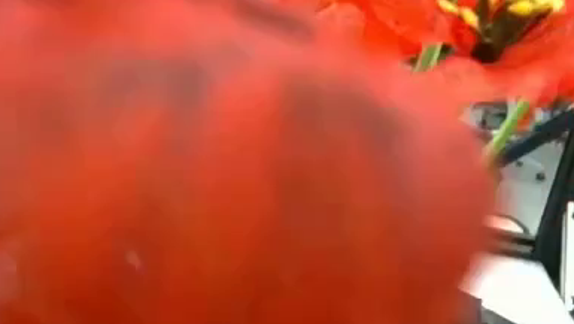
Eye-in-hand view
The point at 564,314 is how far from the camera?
622 mm
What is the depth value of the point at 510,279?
689 mm
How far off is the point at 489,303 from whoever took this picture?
624 mm
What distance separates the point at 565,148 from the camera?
700 mm
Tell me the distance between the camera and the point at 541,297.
655 mm
